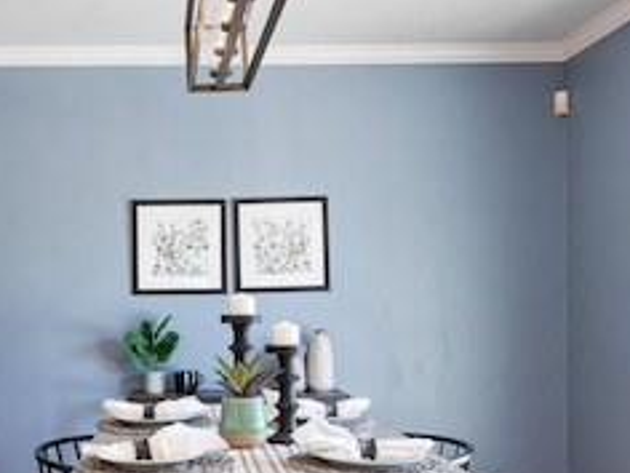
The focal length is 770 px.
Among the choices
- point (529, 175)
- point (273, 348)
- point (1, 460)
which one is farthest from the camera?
point (529, 175)

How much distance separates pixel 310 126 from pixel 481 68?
94 centimetres

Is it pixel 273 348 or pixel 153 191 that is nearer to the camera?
pixel 273 348

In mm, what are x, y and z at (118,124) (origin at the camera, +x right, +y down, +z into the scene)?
(-1026, -576, 3886)

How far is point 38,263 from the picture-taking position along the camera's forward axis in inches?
147

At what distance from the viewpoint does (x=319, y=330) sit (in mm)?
3937

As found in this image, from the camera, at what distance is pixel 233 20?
2067 mm

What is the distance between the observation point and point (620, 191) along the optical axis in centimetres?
388

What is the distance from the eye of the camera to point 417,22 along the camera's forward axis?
3.90 metres

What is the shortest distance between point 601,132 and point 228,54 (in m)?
2.42

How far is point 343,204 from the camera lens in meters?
4.10

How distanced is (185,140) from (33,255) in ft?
3.23

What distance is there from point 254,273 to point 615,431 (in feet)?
6.00

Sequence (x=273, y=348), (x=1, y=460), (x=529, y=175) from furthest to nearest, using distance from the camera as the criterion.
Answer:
(x=529, y=175) → (x=1, y=460) → (x=273, y=348)

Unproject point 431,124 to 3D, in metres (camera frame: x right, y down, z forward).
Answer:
(0.55, -0.56, 4.24)

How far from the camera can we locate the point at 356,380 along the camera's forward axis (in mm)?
4028

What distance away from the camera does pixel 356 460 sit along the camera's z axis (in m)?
1.79

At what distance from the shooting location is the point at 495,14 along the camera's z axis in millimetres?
3887

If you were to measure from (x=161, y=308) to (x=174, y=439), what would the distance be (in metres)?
2.07

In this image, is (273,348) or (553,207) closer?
(273,348)

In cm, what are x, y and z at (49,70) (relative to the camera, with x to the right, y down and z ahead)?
(-138, -85, 384)

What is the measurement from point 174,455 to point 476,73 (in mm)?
3077

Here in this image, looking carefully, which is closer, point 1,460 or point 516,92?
point 1,460
